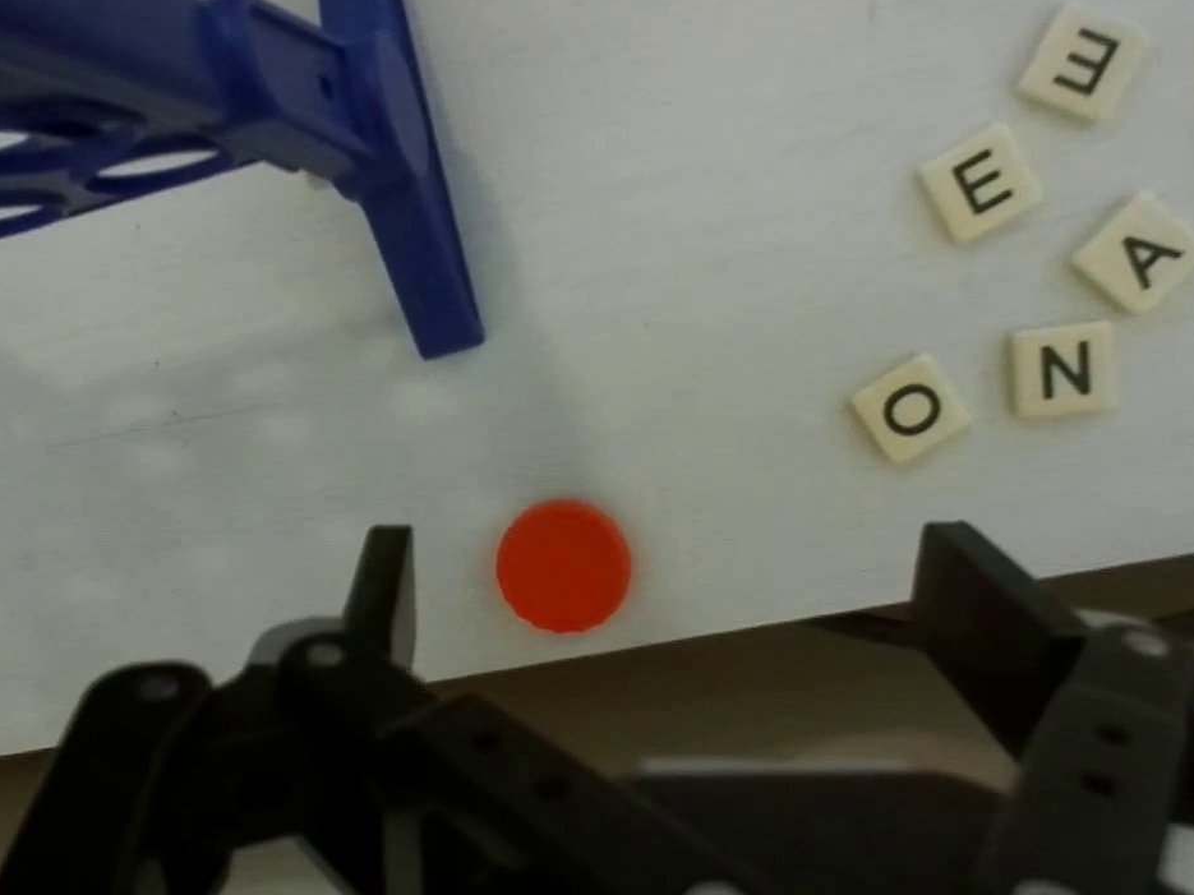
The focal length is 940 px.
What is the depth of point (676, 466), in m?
0.218
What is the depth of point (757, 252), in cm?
20.7
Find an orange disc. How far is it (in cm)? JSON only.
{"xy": [565, 552], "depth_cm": 22.1}
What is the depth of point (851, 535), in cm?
21.4
